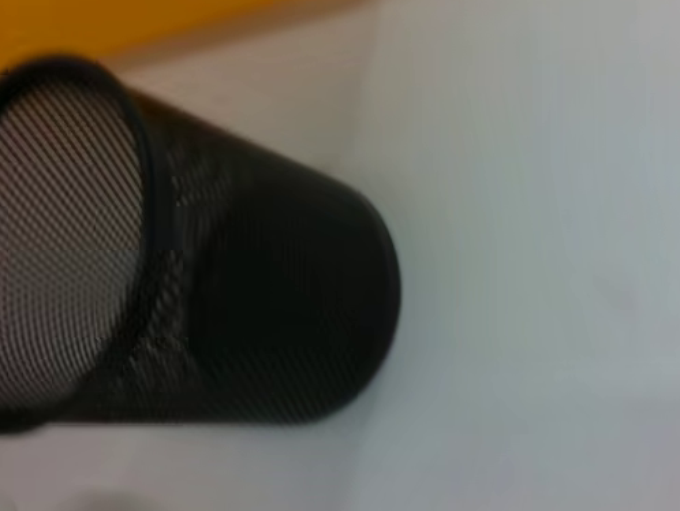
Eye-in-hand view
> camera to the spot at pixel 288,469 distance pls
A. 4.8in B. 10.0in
B
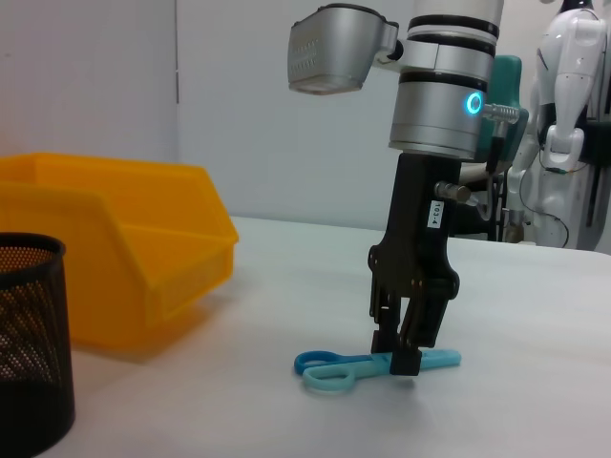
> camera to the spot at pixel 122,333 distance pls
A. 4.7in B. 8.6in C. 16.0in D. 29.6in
C
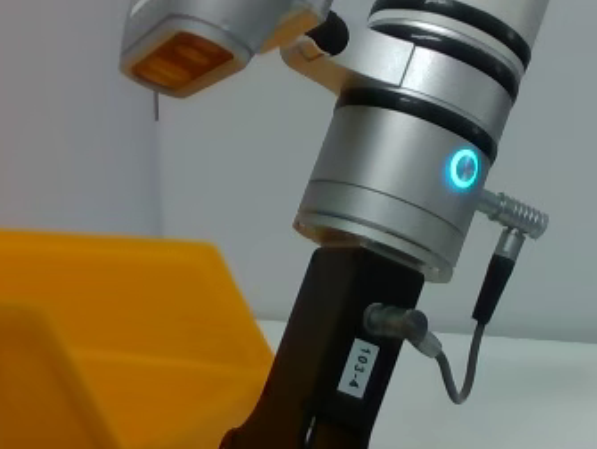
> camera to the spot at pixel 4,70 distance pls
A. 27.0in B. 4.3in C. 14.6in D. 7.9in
A
